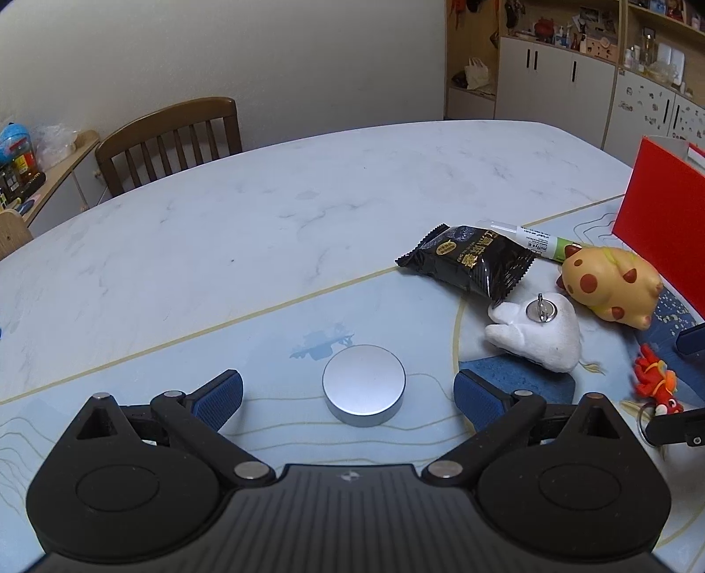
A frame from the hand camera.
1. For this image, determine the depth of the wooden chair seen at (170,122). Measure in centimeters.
75.8
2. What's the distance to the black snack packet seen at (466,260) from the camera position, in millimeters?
183
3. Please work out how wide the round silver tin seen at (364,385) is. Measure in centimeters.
3.9
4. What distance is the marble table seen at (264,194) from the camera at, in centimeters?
31.4
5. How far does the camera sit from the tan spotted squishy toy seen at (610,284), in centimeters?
15.4
